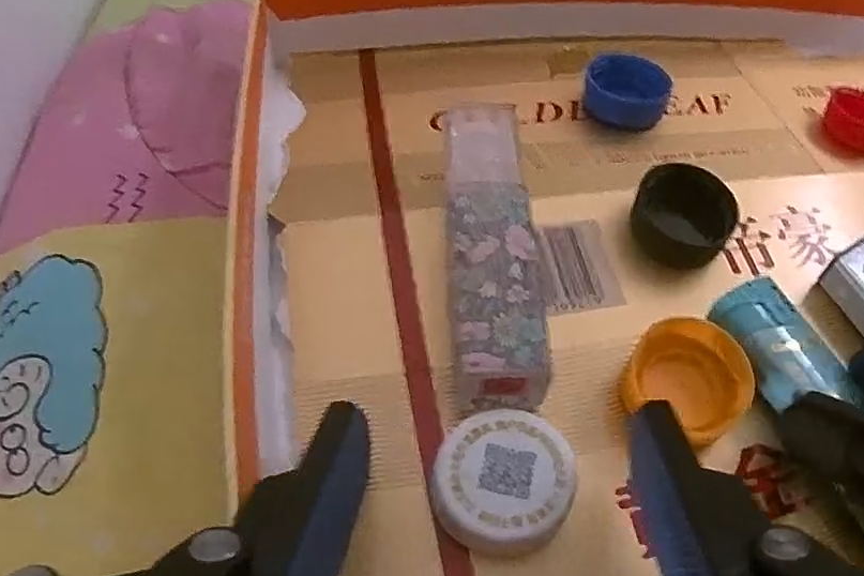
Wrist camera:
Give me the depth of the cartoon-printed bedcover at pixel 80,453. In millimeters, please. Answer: Maybe 128 millimeters.
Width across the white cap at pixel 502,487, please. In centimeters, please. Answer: It measures about 2.9 centimeters.
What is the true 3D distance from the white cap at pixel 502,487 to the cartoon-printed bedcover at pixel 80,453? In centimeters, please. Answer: Just about 10.1 centimeters.
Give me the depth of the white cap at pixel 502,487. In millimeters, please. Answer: It's 124 millimeters away.
